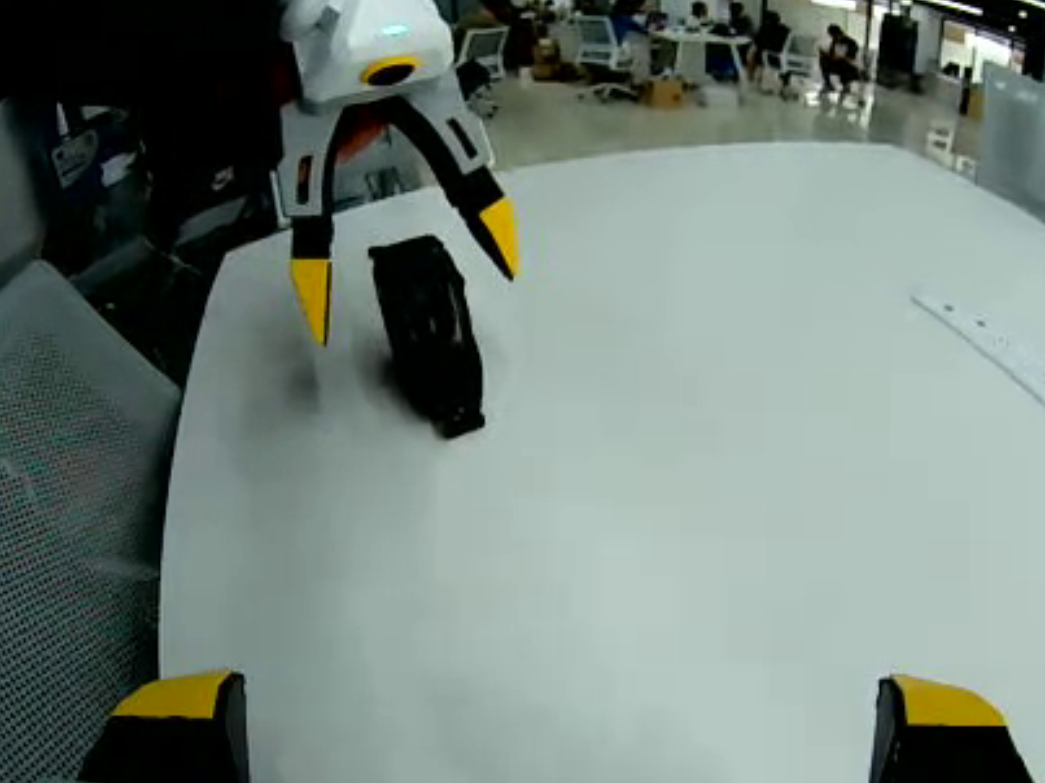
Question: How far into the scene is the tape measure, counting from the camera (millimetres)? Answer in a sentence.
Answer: I'd say 279 mm.

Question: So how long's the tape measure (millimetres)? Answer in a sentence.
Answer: It comes to about 114 mm.

